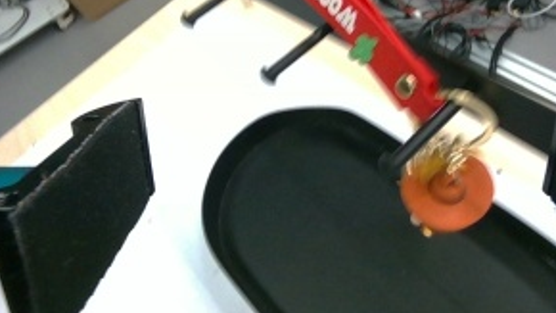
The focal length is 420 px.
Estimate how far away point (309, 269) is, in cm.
30.1
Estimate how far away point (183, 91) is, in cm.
45.1
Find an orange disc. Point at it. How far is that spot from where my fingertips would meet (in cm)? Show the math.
Where the fingertips would meet: at (335, 121), depth ≈ 11.2 cm
Orange disc: at (447, 204), depth ≈ 18.6 cm
Forward = object depth - fingertip depth = 18.6 - 11.2 = 7.4 cm
Right of the fingertips ≈ 5.6 cm
Down from the fingertips ≈ 4.1 cm
Total distance = √(forward² + right² + down²) = √(7.4² + 5.6² + 4.1²) = 10.1 cm
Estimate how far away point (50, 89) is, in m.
1.58
